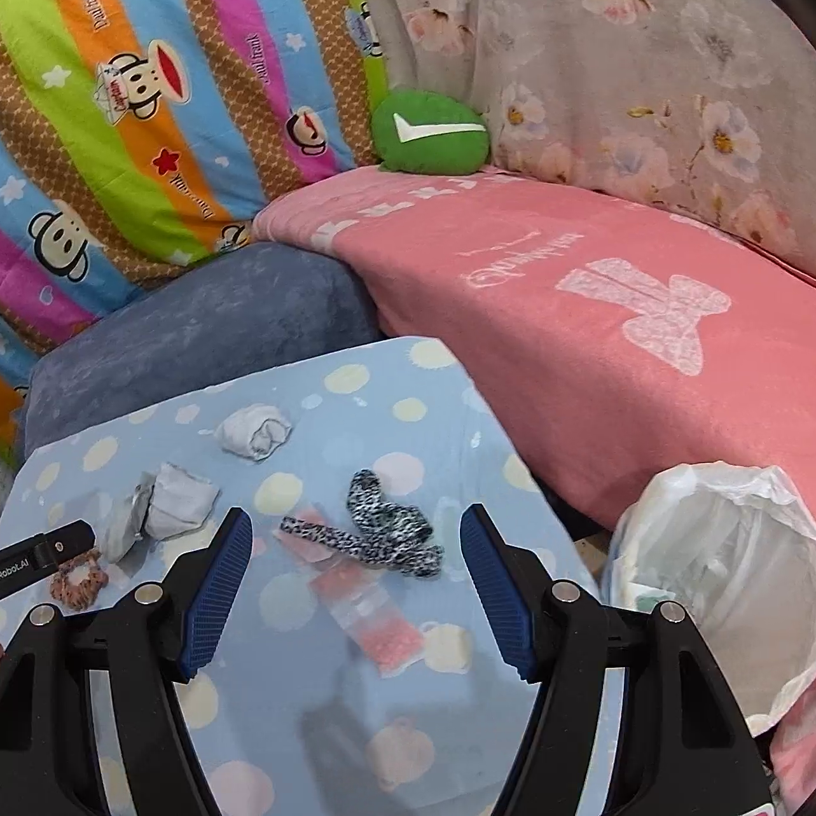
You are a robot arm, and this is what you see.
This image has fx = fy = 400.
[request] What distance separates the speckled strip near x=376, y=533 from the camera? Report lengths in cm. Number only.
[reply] 28.1
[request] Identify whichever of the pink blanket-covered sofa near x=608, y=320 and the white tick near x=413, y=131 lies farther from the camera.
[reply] white tick
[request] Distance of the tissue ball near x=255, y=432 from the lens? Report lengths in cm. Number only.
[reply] 35.5
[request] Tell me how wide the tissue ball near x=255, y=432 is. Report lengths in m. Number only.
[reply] 0.063
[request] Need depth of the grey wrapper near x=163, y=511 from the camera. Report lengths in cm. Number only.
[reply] 30.9
